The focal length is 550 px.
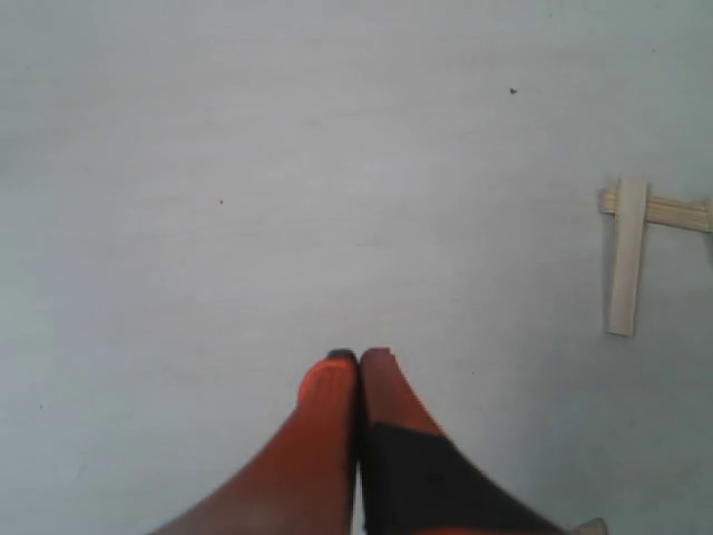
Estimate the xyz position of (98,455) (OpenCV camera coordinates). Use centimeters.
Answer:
(-14.1, 11.7, 30.6)

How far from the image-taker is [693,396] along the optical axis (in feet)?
1.254

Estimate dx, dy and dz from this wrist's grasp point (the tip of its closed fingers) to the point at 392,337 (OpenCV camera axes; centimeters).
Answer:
(2.3, 2.9, 23.1)

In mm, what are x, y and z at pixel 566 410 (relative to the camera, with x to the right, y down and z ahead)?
(139, 110, 363)

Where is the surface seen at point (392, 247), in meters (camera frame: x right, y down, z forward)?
(0.025, 0.003, 0.362)

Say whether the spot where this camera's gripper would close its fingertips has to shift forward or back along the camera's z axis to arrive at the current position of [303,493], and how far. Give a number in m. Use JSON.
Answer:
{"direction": "back", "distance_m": 0.053}

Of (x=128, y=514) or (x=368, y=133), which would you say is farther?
(x=368, y=133)

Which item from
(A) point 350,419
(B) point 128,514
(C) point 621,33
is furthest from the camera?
(C) point 621,33

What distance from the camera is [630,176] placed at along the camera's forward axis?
1.320 feet

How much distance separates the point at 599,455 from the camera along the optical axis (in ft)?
1.184

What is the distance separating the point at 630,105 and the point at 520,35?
0.326 feet

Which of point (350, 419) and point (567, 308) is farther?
point (567, 308)

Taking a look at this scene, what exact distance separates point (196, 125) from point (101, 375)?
0.529 ft

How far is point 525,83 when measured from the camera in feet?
1.339

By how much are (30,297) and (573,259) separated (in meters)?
0.345

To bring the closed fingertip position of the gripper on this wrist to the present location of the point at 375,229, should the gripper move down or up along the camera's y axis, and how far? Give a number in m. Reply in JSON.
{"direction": "up", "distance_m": 0.041}

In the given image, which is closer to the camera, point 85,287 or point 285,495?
point 285,495

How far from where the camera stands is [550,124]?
405 millimetres

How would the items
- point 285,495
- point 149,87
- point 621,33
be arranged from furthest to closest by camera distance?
point 621,33, point 149,87, point 285,495

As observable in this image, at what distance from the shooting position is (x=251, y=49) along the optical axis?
37.1 cm

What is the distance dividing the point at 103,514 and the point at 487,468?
22.4 cm

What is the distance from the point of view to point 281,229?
0.351 metres

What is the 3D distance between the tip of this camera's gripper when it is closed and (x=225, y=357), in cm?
22.6

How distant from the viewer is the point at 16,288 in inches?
12.41

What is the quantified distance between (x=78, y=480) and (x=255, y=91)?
0.253 metres

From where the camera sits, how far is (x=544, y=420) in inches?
14.11

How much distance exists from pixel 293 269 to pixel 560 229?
191 mm
